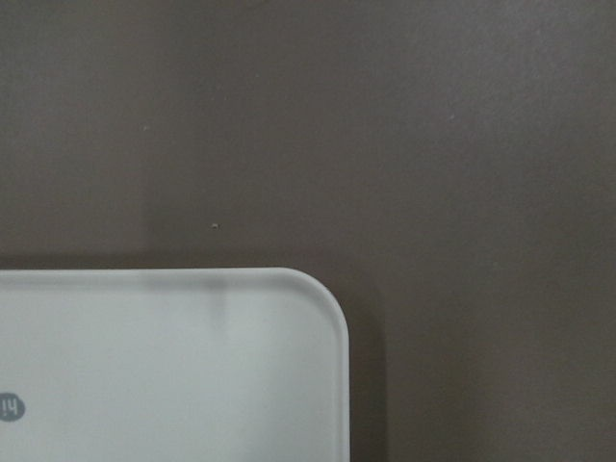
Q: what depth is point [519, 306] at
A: 210 millimeters
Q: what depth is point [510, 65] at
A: 218 millimeters
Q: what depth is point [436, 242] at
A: 220 millimeters
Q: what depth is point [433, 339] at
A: 216 millimeters
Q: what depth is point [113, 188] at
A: 261 millimeters
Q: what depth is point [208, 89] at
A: 253 millimeters
